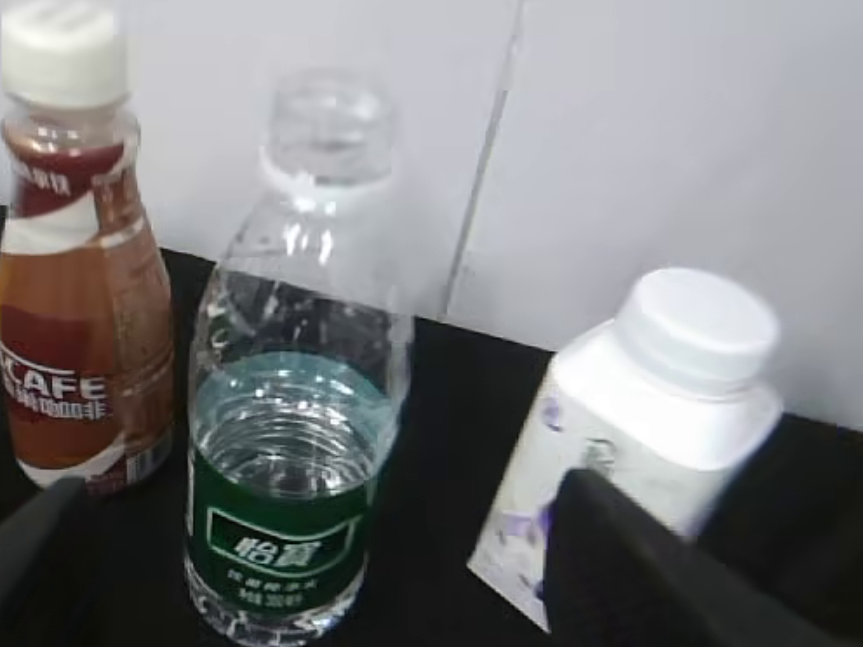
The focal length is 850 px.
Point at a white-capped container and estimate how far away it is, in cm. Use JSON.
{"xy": [655, 400], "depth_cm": 22.8}
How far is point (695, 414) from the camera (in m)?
0.23
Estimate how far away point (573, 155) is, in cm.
35.7
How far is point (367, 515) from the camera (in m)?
0.24
